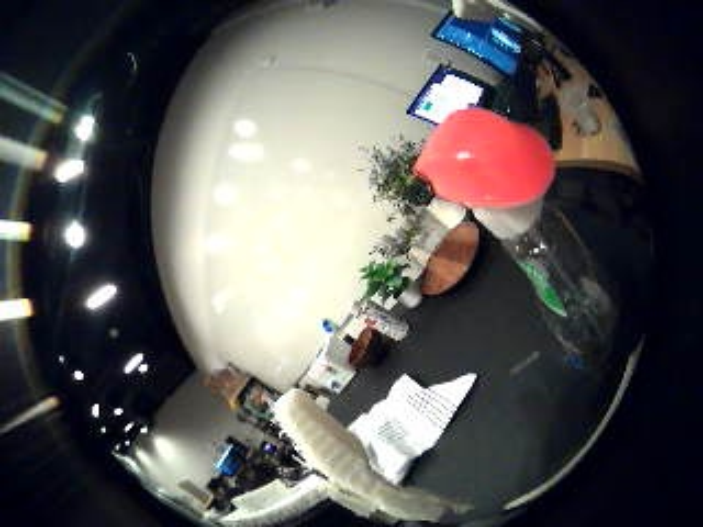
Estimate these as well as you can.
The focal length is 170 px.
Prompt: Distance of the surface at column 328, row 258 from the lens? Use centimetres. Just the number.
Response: 88.6

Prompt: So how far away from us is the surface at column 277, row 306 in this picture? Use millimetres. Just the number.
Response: 1123

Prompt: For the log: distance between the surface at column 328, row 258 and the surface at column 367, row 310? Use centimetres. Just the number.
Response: 43.4

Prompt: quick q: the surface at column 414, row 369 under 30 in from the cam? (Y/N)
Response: Y

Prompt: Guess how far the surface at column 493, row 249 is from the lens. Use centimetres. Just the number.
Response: 33.9

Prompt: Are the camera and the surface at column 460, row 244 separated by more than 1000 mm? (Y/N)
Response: N

